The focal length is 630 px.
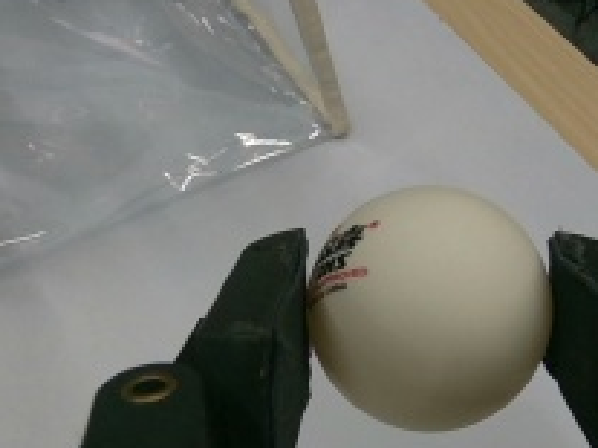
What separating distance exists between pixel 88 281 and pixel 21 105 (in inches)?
4.47

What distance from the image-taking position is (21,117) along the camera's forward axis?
1.112ft

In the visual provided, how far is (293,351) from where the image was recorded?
83mm

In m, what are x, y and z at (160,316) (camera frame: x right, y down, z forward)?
(-0.059, 0.040, 0.280)

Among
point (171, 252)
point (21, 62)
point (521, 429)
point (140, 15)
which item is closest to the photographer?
point (521, 429)

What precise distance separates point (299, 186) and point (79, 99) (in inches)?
4.96

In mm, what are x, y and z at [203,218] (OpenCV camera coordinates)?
(-45, -2, 310)

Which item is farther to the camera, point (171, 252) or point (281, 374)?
point (171, 252)

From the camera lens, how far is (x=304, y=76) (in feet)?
1.21

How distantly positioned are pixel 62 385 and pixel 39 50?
0.649 feet

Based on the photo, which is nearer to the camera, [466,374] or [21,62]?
[466,374]

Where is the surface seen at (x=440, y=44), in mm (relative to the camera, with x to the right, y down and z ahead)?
(91, -114, 397)

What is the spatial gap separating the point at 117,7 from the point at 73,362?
8.86 inches

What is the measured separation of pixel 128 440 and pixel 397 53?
35.8 centimetres

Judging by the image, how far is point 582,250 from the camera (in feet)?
0.29

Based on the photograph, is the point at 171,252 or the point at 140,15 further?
the point at 140,15

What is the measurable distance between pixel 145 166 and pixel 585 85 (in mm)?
294

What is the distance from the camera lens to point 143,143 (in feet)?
1.10

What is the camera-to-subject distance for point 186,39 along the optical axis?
381 mm

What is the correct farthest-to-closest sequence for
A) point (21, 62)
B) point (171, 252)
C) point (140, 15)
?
1. point (140, 15)
2. point (21, 62)
3. point (171, 252)

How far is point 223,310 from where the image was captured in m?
0.08

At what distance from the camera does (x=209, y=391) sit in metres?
0.07

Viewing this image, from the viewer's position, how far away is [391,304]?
3.18 inches
